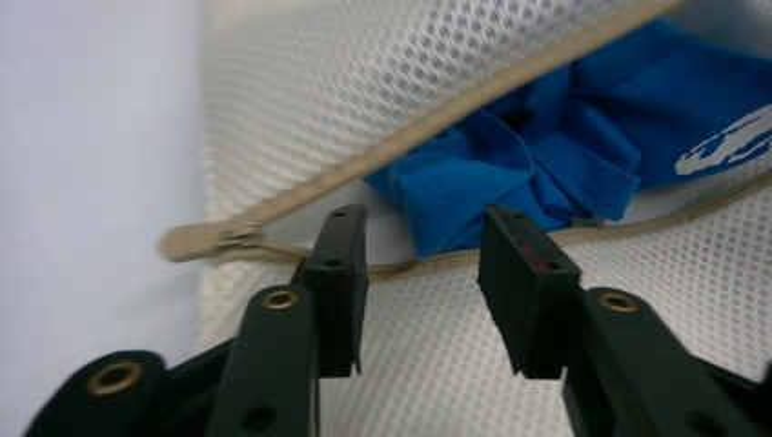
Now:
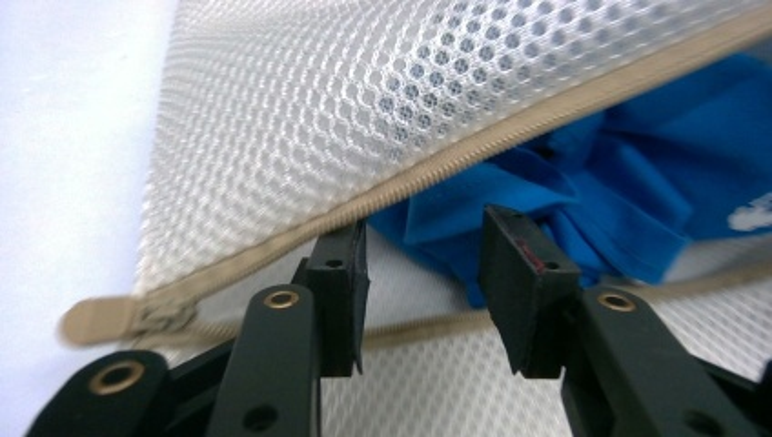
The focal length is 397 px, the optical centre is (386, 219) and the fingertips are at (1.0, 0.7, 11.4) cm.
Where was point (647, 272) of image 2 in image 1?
[608, 208]
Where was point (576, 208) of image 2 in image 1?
[550, 161]
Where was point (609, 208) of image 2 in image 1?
[576, 159]
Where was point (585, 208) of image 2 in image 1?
[558, 161]
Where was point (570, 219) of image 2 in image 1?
[545, 169]
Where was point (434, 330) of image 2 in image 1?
[438, 264]
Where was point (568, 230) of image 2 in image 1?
[543, 178]
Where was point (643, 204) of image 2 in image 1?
[603, 154]
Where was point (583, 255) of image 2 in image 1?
[556, 199]
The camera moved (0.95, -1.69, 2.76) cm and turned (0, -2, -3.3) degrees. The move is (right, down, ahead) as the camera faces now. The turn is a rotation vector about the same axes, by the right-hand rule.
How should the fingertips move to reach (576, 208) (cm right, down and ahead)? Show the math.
Same point in image 1: (550, 161)
Lens distortion: small
Corrected for the turn = (550, 161) rotated by (0, 2, 3.3) degrees = (570, 170)
Disparity in y = 170 - 208 = -38 px
Pixels from centre = 170 - 219 = -49 px
Depth = (focal length * move down - pixels from centre * move ahead) / disparity = (397 * (-1.69) - (-49) * 2.76) / (-38) = (-670.93 - (-135.24)) / (-38) = -535.69 / (-38) = 14.1 cm
Right of the camera = (x - centre x) * depth / focal length = (576 - 386) * 14.1 / 397 = 6.7 cm
Down from the camera = (y - centre y) * depth / focal length = (208 - 219) * 14.1 / 397 = -0.4 cm
Offset = (right, down, depth) - fingertips = (6.7, -0.4, 14.1) - (1.0, 0.7, 11.4) = (5.7, -1.1, 2.7) cm
Would the fingertips close on that exact spot? no
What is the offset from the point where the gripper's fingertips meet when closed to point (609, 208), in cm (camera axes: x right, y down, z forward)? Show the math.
Same point in image 1: (576, 159)
Lens distortion: small
Corrected for the turn = (576, 159) rotated by (0, 2, 3.3) degrees = (597, 170)
Disparity in y = 170 - 208 = -38 px
Pixels from centre = 170 - 219 = -49 px
Depth = (focal length * move down - pixels from centre * move ahead) / disparity = (397 * (-1.69) - (-49) * 2.76) / (-38) = (-670.93 - (-135.24)) / (-38) = -535.69 / (-38) = 14.1 cm
Right of the camera = (x - centre x) * depth / focal length = (609 - 386) * 14.1 / 397 = 7.9 cm
Down from the camera = (y - centre y) * depth / focal length = (208 - 219) * 14.1 / 397 = -0.4 cm
Offset = (right, down, depth) - fingertips = (7.9, -0.4, 14.1) - (1.0, 0.7, 11.4) = (6.9, -1.1, 2.7) cm
Would the fingertips close on that exact spot? no
